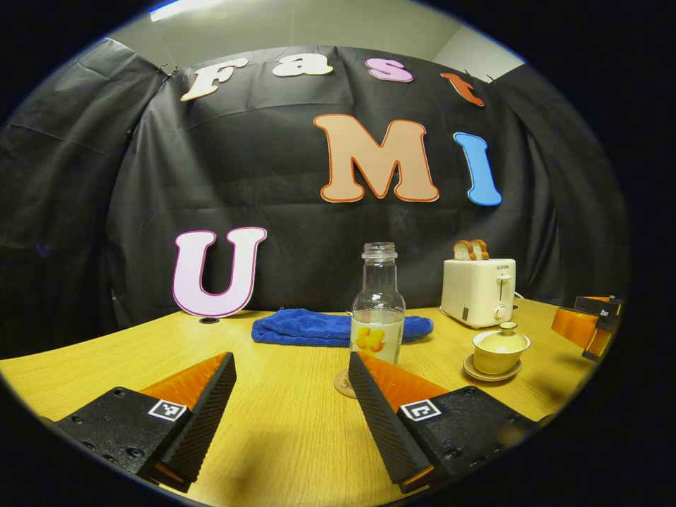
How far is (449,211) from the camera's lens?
69.9 cm

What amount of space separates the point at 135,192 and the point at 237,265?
495 mm

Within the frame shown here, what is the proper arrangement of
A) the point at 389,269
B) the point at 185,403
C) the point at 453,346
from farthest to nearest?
the point at 453,346 > the point at 389,269 > the point at 185,403

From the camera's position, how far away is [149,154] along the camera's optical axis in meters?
0.544

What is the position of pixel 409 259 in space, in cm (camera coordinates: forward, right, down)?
(70.7, 23.3, 2.1)

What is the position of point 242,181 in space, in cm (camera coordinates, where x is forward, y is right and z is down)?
(64.9, -30.0, -27.0)

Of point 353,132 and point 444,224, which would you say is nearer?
point 353,132

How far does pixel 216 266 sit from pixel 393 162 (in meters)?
0.691

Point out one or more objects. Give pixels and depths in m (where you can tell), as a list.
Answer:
- round cork coaster (343, 385): 0.249 m
- clear glass water bottle (378, 306)

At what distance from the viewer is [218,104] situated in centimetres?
61.2

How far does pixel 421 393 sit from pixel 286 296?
2.095 ft

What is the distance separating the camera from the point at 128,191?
1.654ft

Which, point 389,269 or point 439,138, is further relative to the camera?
point 439,138

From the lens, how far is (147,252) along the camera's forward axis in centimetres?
54.0

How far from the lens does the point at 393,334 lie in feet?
0.760

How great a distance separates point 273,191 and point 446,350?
0.657 meters

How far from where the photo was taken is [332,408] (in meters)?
0.199

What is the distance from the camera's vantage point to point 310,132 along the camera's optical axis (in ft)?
2.067
